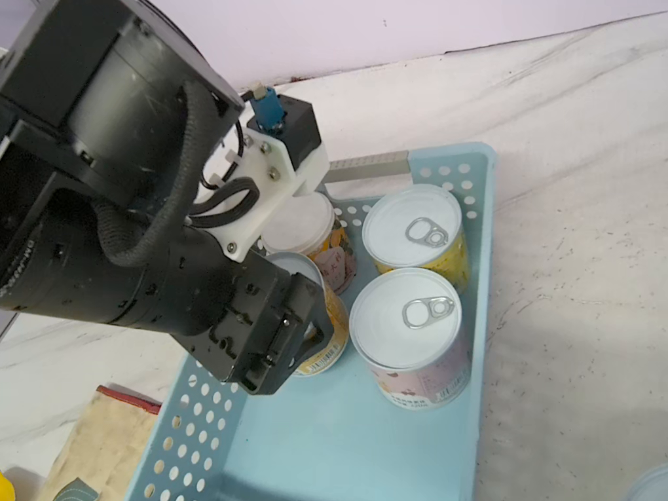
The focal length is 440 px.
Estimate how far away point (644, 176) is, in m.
0.348
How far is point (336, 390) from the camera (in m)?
0.357
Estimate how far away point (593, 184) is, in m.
0.362
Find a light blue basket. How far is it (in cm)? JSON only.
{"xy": [314, 484], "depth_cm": 32.4}
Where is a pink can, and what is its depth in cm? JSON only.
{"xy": [410, 340], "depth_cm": 28.5}
